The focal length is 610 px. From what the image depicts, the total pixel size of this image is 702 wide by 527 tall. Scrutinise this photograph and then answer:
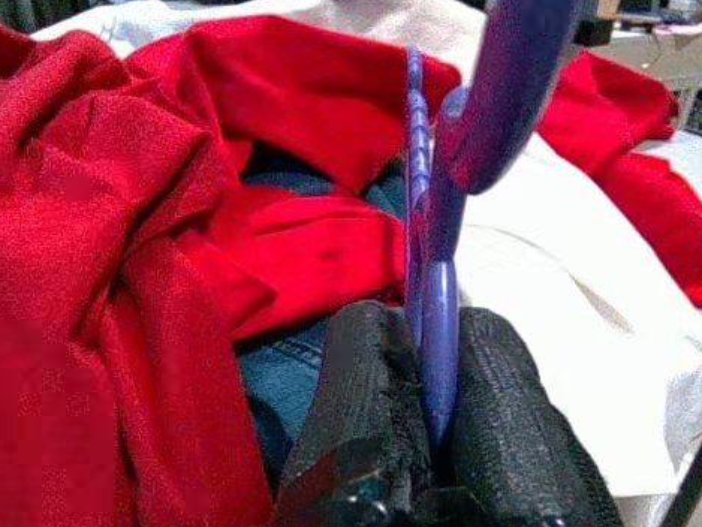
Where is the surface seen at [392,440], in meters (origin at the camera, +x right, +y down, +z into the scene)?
(0.004, 0.018, 0.060)

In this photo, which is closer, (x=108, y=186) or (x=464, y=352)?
(x=464, y=352)

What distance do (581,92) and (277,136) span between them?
11.18 inches

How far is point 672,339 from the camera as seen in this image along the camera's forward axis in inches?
12.41

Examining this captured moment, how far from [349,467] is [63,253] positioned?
15.6 cm

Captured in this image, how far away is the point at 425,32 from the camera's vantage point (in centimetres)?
41.3

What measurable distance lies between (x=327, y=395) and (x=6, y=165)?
190 mm

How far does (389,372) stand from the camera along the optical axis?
7.0 centimetres

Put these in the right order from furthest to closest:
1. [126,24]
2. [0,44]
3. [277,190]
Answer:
[126,24] > [0,44] > [277,190]

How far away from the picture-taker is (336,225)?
242mm

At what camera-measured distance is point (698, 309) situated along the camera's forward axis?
37.4 centimetres

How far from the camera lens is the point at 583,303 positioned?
28.6cm

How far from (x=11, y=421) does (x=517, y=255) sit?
8.68 inches

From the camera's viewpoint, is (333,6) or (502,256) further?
(333,6)

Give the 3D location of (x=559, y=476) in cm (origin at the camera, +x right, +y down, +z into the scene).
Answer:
(2.0, 2.1, 5.8)

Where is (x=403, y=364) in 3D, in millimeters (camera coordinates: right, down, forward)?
(6, 12, 73)

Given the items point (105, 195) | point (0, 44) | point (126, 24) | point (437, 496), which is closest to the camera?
point (437, 496)

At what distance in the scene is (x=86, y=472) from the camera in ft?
0.541

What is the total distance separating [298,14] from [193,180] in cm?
24.5

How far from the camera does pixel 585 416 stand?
0.249 m

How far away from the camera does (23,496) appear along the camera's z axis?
0.512 feet

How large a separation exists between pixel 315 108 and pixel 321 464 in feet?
0.795

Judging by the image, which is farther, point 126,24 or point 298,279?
point 126,24
